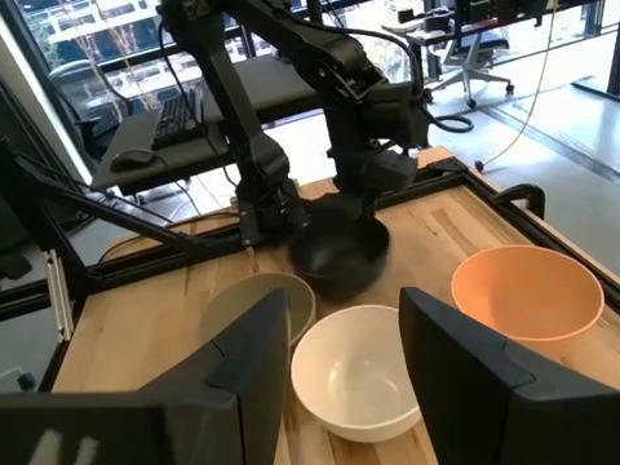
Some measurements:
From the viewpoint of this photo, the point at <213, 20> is 23 inches away.
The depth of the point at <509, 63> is 147 inches.
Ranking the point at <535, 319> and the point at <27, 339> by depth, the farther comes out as the point at <27, 339>.
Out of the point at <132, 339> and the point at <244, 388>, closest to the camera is the point at <244, 388>.
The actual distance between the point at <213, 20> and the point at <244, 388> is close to 24 inches.
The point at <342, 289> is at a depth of 22 inches.
